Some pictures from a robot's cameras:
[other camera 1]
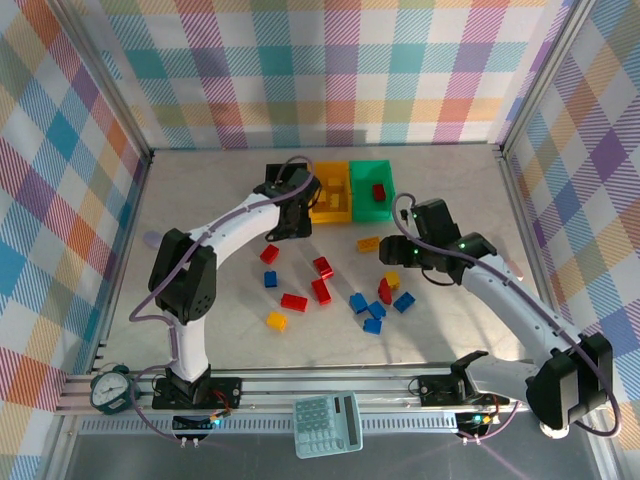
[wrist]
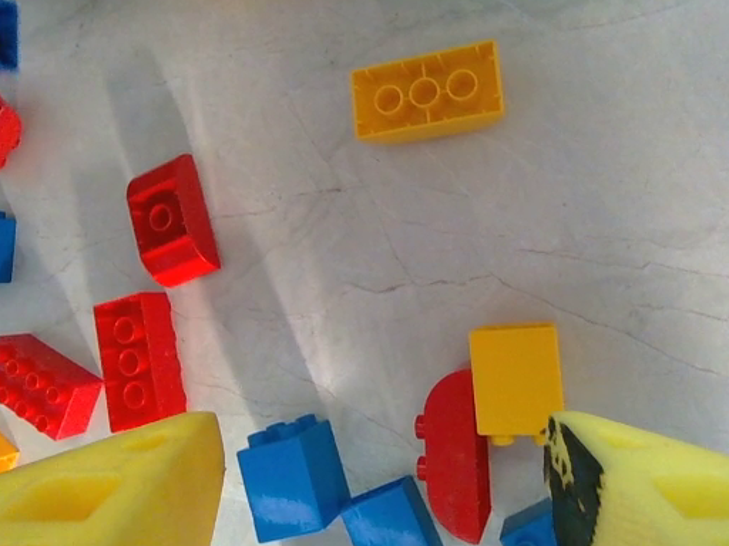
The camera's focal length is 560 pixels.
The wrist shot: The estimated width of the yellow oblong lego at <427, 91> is 35 mm.
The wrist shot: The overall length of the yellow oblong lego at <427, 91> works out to 64 mm.
